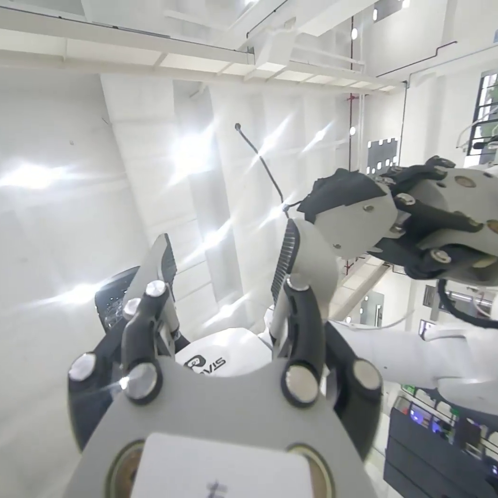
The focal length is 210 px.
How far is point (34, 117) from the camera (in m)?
3.89
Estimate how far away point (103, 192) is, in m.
4.78
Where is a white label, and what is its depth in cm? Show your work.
Position in the image: (177, 466)
Edge pixels: (139, 465), (308, 465)
Apparent span = 308 - 139 = 169 px
True span ≈ 3.7 cm
Depth = focal length × true span / apparent span = 210 × 3.7 / 169 = 4.6 cm
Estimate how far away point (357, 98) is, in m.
7.24
